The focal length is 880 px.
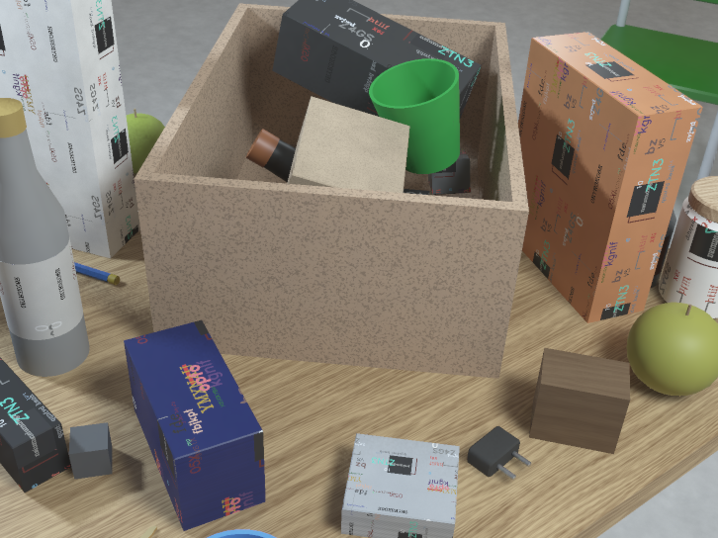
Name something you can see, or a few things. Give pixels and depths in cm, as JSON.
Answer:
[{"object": "cube", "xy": [91, 450], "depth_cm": 63.8}, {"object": "cup", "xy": [426, 118], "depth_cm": 75.8}, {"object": "box", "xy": [452, 177], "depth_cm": 86.8}]

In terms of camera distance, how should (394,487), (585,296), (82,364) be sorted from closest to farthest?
(394,487)
(82,364)
(585,296)

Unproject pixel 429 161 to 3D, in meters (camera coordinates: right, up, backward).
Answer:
(0.064, 0.097, -0.796)

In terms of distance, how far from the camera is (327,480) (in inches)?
25.90

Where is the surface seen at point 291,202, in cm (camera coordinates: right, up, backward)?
(-5.2, 5.1, -67.1)

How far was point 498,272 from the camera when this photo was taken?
27.21 inches

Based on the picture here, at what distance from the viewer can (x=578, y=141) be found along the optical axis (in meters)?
0.78

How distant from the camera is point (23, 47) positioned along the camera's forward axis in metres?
0.77

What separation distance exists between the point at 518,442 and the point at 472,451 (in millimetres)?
38

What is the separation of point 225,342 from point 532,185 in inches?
13.44

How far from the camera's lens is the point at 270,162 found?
775mm

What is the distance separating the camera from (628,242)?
77.7 cm

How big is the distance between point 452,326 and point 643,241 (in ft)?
0.65

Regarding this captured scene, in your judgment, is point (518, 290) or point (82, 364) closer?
point (82, 364)

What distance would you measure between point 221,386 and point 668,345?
357 mm

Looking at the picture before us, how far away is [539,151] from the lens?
848mm

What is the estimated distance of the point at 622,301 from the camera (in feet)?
2.69

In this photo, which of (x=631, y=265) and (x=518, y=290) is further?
(x=518, y=290)
